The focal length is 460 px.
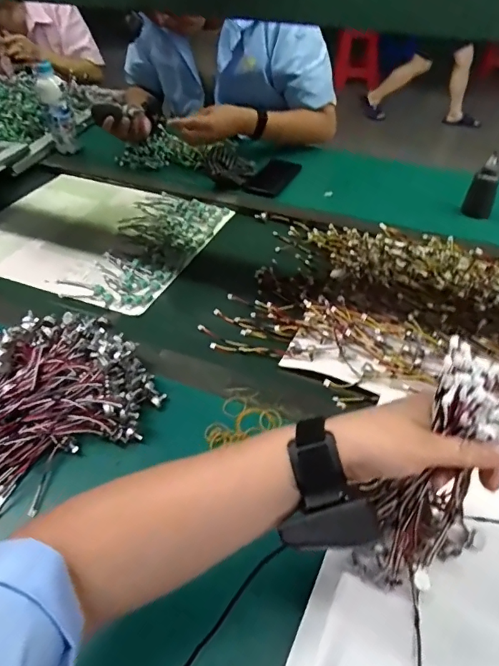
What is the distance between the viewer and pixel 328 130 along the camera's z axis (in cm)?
111.2

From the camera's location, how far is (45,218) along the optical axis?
88.6 cm

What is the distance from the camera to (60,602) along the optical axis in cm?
31.0

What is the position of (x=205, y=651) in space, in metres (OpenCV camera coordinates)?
(-0.038, 0.279, 0.432)

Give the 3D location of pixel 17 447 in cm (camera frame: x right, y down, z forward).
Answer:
(-25.6, 12.4, 54.0)

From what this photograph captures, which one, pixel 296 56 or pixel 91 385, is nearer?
pixel 91 385

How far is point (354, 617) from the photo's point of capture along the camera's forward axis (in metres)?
0.414

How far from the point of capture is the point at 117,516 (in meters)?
0.347

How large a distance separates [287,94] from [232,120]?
0.641 feet

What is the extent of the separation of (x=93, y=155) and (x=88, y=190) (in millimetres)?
155

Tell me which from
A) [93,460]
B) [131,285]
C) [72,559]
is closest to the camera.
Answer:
[72,559]

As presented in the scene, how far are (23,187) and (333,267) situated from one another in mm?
703

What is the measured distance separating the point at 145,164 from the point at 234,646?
967 millimetres

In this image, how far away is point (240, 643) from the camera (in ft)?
1.412

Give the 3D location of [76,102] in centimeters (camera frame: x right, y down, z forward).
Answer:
(-49.4, -66.3, 131.1)

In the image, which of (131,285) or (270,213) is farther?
(270,213)

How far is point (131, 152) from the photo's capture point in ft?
3.587

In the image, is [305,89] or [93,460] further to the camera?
[305,89]

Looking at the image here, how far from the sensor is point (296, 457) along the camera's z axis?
344 mm

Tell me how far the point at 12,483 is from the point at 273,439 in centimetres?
33.8

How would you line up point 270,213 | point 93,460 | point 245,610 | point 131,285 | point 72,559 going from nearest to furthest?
1. point 72,559
2. point 245,610
3. point 93,460
4. point 131,285
5. point 270,213

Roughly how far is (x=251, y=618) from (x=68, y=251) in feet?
2.233

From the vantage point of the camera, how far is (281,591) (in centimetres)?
44.6
